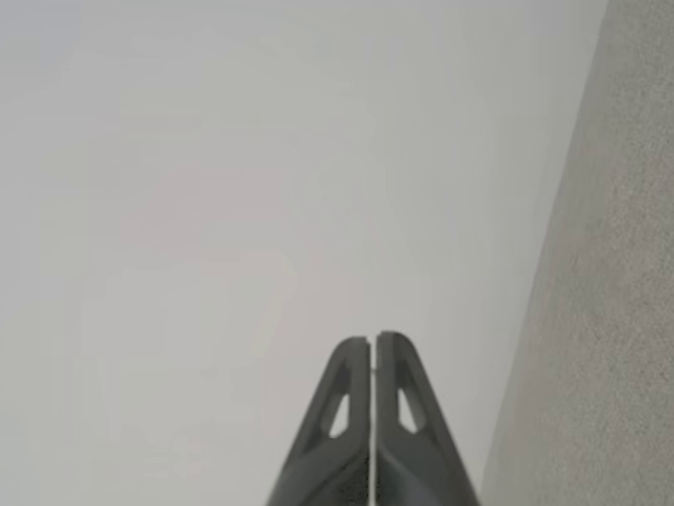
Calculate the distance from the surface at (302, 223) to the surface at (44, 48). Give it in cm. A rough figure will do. 24 cm
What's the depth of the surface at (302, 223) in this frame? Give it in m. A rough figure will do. 0.53 m
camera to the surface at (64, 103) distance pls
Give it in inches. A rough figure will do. 19 in
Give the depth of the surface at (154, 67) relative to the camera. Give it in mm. 468 mm
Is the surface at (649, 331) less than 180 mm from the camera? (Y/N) N
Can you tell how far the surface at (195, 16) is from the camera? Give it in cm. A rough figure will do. 45 cm
